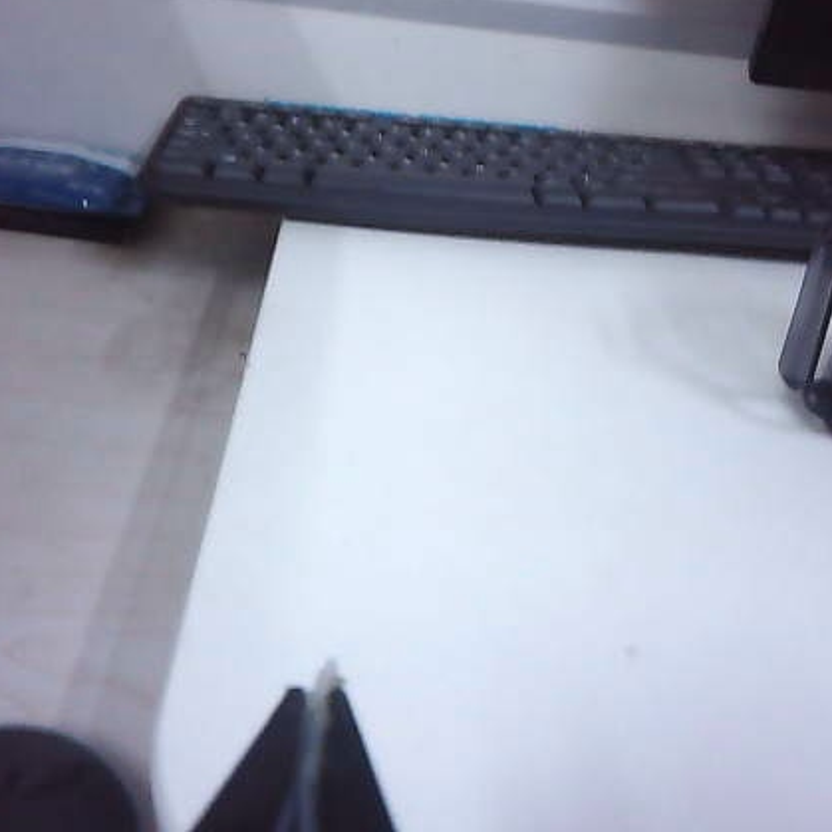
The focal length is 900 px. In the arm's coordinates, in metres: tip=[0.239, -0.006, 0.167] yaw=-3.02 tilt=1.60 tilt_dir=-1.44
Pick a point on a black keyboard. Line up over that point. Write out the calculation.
Black keyboard: at (531, 181)
Where the gripper would land: below the image
Offset right in the image ~ 0.075 m
Offset up in the image ~ 0.393 m
Image right, in the arm's axes = (cos(yaw), sin(yaw)) = (cos(-3.02), sin(-3.02)) = (-0.993, -0.121)
Image up, in the arm's axes = (-sin(yaw), cos(yaw)) = (0.121, -0.993)
Move = offset right * image right + offset up * image up = 0.075 * (-0.993, -0.121) + 0.393 * (0.121, -0.993) = (-0.027, -0.399) m
New position = tip + move = (0.239, -0.006) + (-0.027, -0.399) = (0.212, -0.405) m
Distance to move = sqrt((-0.027)**2 + (-0.399)**2) = 0.400 m
Lined up before moving (within 0.02 m)? 0.400 >= 0.02, so no
